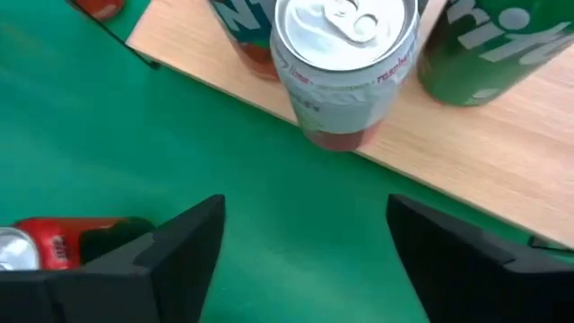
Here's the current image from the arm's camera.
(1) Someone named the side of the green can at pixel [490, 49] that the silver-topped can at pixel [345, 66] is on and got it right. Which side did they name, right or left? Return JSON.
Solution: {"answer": "left"}
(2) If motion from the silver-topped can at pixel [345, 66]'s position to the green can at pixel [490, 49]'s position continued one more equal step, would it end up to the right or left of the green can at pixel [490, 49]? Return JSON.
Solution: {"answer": "right"}
